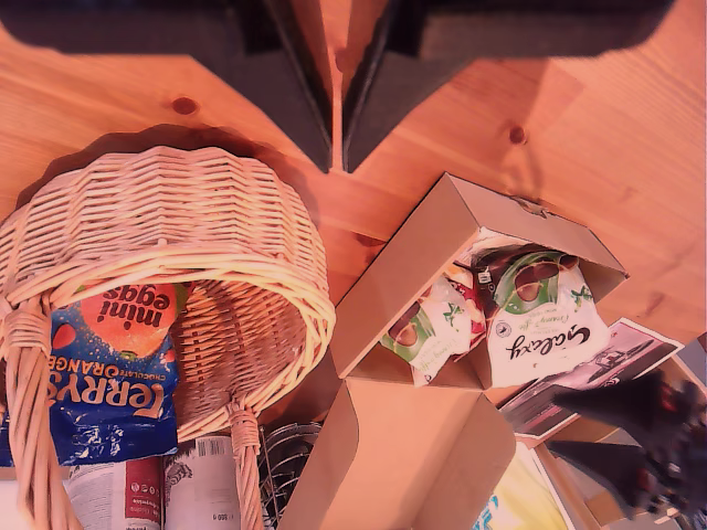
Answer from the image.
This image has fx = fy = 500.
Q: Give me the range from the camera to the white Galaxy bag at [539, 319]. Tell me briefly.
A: Maybe 46.1 cm.
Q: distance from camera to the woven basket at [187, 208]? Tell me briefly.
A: It's about 26.2 cm away.
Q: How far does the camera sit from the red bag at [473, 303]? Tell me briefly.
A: It's about 46.6 cm away.
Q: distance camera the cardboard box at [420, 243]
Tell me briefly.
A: That's 40.4 cm.
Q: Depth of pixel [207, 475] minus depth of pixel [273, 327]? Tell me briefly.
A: Depth difference is 20.3 cm.
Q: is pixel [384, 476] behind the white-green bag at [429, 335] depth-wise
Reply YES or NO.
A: YES.
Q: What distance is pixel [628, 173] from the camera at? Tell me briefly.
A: 46.0 cm, roughly.
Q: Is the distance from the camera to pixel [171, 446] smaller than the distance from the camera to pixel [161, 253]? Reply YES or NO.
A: NO.
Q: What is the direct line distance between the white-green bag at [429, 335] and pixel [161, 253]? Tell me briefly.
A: The distance is about 26.9 cm.
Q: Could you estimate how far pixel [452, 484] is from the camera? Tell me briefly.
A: About 58.4 cm.
